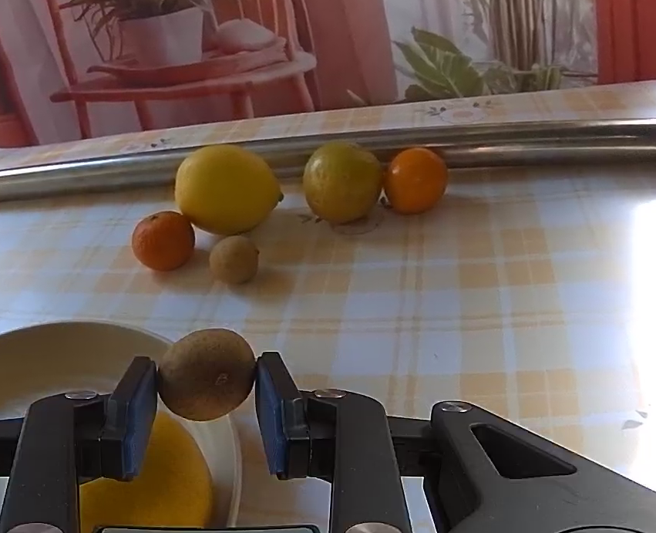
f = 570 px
Input: distance from camera to the tabletop at 502,312?
Output: It's about 267 mm away.
Input: Tell me the distance from the viewpoint to the spot at 654,113.
Output: Estimated at 406 mm.
Input: Answer this for the image: the small brown fruit at 206,372 closer to the camera than the spot at 54,215?
Output: Yes.
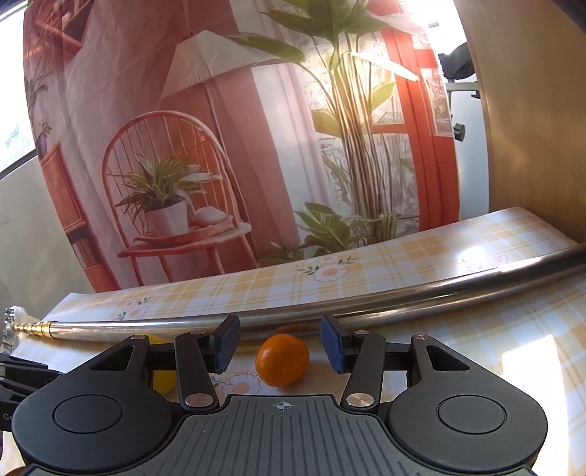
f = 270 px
Input: distance from camera to the small orange at 282,360?
Output: It's about 175 mm away.
Input: Tell me the distance from the viewpoint to the yellow fruit at 160,381.
Output: Estimated at 174 mm.
Input: Answer this for the image: the spot at 139,189 closer to the camera than the printed backdrop at 219,146?
Output: No.
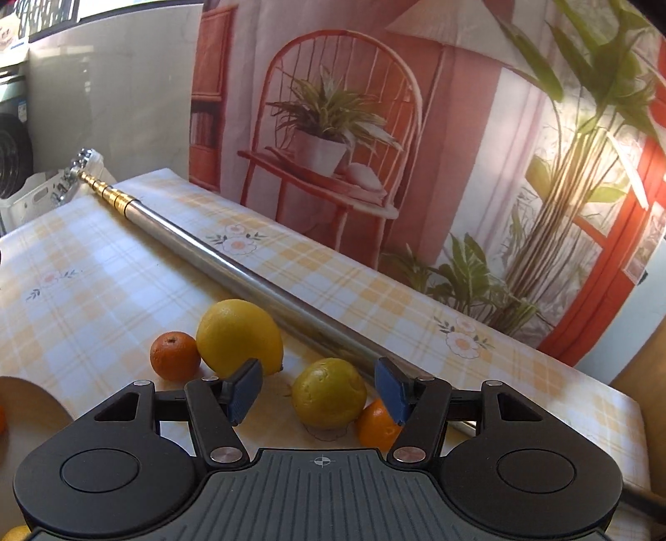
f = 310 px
Input: distance from camera to the large lemon at 239,337?
Output: It's about 195 mm away.
Input: Tell me the distance from the viewpoint to the smaller lemon at 328,393.
Output: Estimated at 184 mm.
Input: Answer this for the image: the spot at 207,281 closer to the camera than the spot at 566,360?
Output: Yes.
